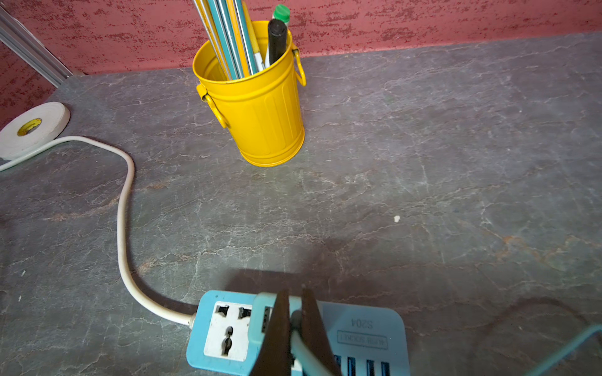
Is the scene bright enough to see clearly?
Yes, it is well lit
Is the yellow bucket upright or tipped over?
The yellow bucket is standing upright.
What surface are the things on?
A grey, marble-patterned tabletop
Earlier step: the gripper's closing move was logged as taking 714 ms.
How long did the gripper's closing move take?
The gripper's closing move took 714 ms.
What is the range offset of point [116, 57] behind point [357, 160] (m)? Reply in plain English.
Around 0.202 metres, I think.
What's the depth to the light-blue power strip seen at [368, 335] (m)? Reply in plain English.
Close to 0.148 metres.
